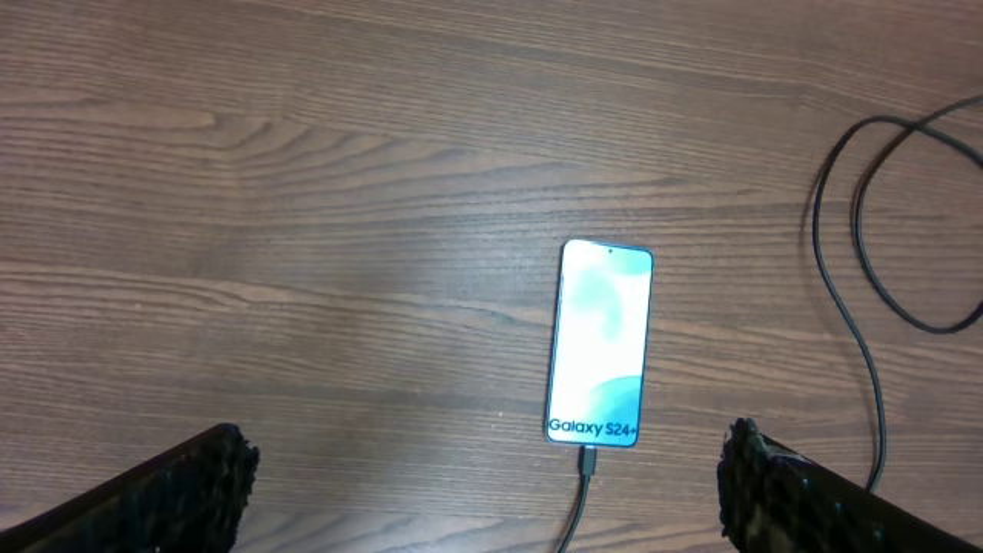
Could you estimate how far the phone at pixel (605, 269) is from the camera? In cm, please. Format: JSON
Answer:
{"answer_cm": 40.0}
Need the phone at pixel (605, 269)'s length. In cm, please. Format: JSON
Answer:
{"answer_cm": 15.8}
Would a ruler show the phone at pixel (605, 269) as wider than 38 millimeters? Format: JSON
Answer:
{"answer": true}
